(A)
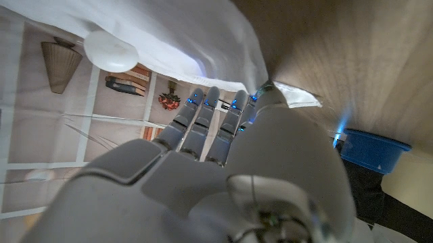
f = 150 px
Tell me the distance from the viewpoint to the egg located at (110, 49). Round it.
Roughly 17 centimeters.
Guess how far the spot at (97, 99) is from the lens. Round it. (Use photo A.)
Roughly 47 centimeters.
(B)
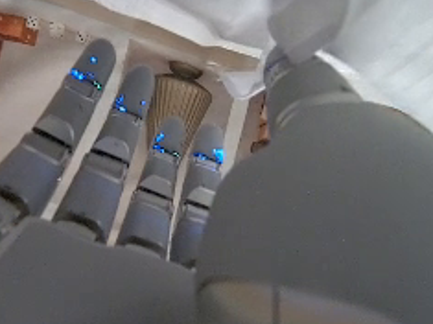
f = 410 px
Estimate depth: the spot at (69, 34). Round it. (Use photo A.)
Roughly 39 centimeters.
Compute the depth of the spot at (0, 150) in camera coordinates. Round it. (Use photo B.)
Roughly 40 centimeters.
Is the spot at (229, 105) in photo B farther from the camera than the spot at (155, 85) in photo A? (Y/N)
N.
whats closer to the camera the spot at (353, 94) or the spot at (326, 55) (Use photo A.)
The spot at (326, 55).
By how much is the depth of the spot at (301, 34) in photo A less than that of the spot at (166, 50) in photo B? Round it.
36 centimeters.
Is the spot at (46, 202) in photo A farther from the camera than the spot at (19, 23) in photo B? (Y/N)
Y.
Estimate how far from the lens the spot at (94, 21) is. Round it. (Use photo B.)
Roughly 40 centimeters.
